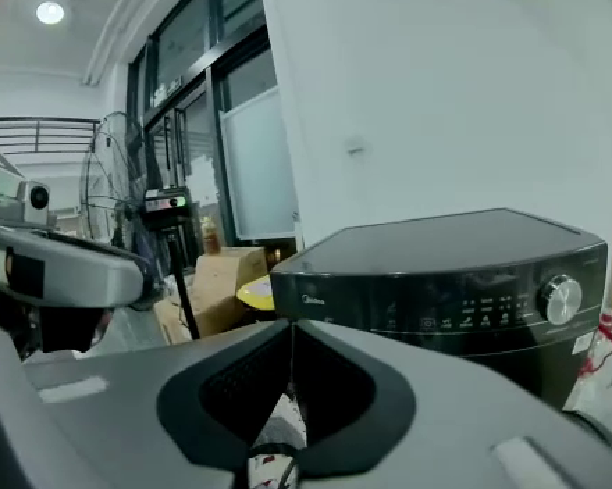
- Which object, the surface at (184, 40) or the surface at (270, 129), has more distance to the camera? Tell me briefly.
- The surface at (184, 40), I'd say.
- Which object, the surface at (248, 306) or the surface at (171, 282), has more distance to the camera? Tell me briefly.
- The surface at (171, 282), I'd say.
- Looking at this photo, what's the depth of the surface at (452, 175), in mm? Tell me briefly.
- The depth is 801 mm.
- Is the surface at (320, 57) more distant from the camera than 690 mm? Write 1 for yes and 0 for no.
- 1
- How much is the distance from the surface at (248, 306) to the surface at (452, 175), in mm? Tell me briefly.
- I'd say 1173 mm.
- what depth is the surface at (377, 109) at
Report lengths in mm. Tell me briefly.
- Depth: 861 mm.
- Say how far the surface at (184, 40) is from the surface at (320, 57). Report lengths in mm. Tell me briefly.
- approx 2611 mm
